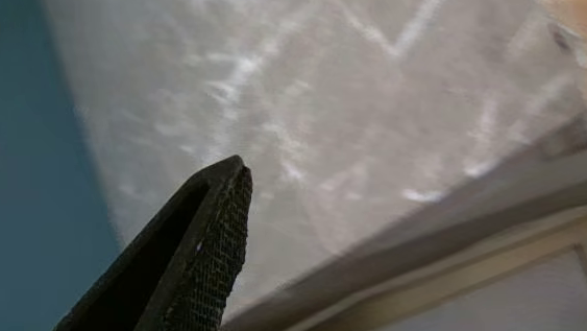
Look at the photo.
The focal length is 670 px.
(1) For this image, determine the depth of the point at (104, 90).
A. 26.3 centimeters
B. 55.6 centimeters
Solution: B. 55.6 centimeters
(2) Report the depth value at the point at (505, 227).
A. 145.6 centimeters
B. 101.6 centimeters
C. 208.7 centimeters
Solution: B. 101.6 centimeters
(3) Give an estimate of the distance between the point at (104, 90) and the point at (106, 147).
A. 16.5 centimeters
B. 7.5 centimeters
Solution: B. 7.5 centimeters
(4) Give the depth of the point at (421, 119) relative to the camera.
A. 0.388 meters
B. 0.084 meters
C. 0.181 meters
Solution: C. 0.181 meters
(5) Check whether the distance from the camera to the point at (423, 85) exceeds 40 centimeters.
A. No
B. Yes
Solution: A. No
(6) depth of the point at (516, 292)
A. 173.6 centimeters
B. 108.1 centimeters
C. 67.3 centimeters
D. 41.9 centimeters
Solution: B. 108.1 centimeters
